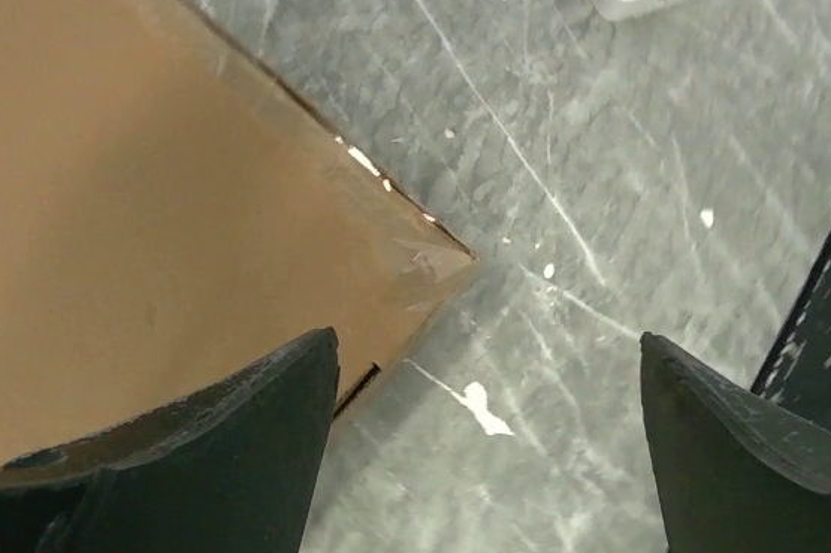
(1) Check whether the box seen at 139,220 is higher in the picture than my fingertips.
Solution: Yes.
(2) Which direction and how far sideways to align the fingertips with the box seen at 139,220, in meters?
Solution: Approximately 0.14 m to the left.
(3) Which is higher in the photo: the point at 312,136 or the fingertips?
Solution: The point at 312,136 is higher in the photo.
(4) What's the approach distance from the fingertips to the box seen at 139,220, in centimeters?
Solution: Roughly 9 cm ahead of the tips.
